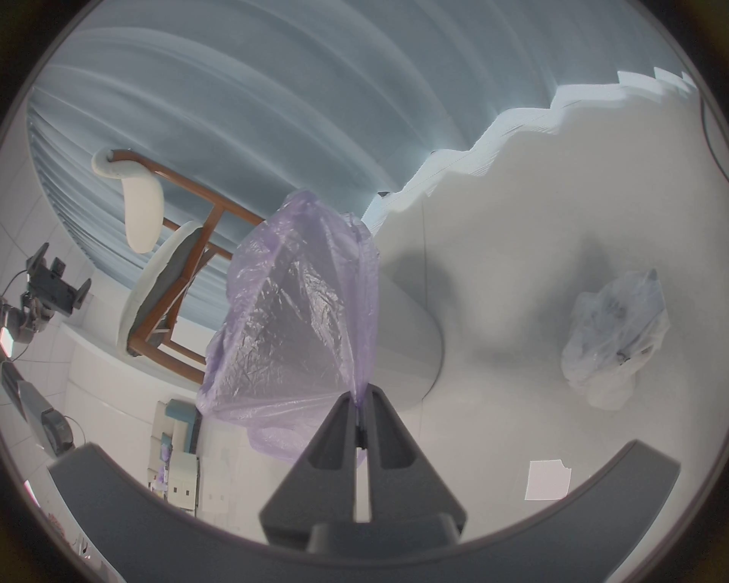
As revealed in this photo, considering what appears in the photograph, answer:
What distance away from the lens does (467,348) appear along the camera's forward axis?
22.8 centimetres

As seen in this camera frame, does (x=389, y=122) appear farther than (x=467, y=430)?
Yes

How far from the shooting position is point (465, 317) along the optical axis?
0.814 ft

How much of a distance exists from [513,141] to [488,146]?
0.063 meters

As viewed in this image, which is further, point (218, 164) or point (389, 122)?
point (218, 164)

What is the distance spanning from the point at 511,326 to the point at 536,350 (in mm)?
41

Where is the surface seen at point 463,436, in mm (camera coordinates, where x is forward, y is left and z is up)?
(180, -116, -168)

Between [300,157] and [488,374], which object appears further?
[300,157]

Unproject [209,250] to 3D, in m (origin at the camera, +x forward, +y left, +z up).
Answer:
(0.608, 0.572, 0.154)

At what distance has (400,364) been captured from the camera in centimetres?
19.5

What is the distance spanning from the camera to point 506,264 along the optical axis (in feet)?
0.759

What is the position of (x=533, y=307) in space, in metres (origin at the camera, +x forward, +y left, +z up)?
(0.184, -0.199, -0.019)

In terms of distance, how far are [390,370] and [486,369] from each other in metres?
0.119

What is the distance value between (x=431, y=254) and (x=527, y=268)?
0.168 m

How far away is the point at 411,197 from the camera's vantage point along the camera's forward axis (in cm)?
48.7

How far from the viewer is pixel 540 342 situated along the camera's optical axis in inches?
6.46

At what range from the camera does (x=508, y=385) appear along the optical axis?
17.2 cm

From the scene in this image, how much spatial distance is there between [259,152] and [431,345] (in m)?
0.596

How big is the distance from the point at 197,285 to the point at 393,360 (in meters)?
1.702

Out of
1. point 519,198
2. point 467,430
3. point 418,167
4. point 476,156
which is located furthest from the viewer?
point 418,167

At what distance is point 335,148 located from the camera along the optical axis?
0.444 m

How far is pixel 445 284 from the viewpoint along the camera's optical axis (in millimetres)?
296

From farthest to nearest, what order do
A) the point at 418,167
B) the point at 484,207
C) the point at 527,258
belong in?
1. the point at 418,167
2. the point at 484,207
3. the point at 527,258
